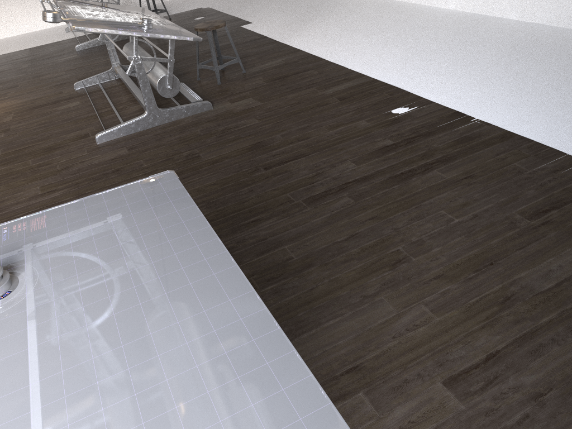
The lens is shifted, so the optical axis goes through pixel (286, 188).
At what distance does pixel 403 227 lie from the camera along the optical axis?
2433mm

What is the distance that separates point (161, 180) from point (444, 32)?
14.6ft

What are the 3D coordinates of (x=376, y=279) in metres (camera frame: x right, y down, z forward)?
(0.39, 0.39, 2.14)

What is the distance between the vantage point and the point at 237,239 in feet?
8.33

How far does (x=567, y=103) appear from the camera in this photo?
3.34m

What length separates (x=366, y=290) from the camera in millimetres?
2091

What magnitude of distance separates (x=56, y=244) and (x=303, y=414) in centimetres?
84

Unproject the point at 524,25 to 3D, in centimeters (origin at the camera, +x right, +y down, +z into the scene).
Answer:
(240, -164, 498)

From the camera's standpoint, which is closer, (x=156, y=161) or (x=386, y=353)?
(x=386, y=353)

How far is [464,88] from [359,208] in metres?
1.78

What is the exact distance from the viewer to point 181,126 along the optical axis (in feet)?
13.1

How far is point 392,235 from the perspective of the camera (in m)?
2.39

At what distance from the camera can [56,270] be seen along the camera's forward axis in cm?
121

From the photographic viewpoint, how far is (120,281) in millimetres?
1137

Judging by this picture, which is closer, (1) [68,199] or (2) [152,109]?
(1) [68,199]

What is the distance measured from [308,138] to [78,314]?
2.53 metres

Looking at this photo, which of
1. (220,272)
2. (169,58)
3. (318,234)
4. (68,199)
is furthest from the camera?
(169,58)

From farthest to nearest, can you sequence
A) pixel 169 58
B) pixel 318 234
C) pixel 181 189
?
1. pixel 169 58
2. pixel 318 234
3. pixel 181 189

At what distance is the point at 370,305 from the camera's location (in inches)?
79.3

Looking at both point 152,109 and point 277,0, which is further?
point 277,0

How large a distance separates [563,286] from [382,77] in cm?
271

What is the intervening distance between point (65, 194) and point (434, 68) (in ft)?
10.2

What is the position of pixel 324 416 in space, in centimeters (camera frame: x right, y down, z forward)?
(6, 36, 78)
